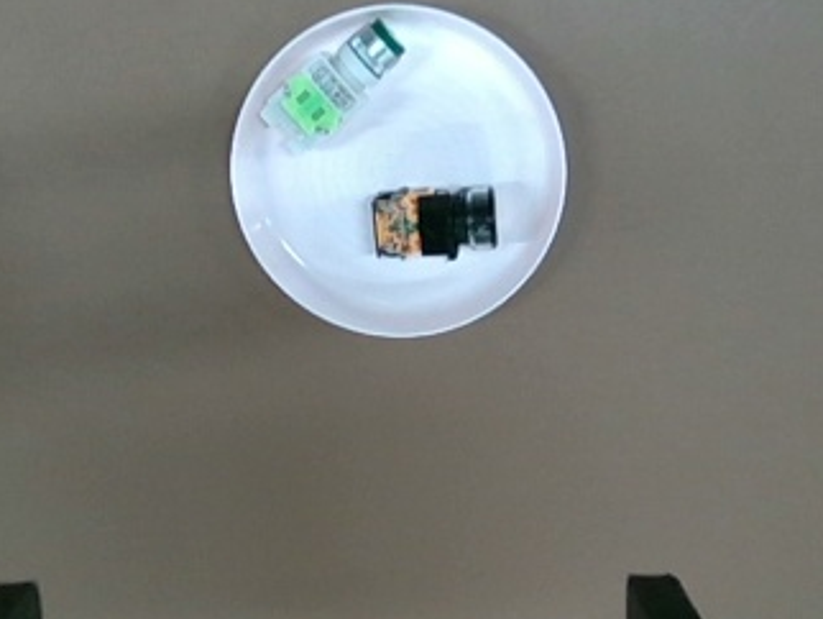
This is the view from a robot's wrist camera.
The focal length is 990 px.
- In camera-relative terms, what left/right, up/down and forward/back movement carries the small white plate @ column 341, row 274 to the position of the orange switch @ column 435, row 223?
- right 5.3 centimetres, up 2.9 centimetres, back 3.7 centimetres
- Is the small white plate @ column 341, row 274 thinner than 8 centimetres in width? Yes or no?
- no
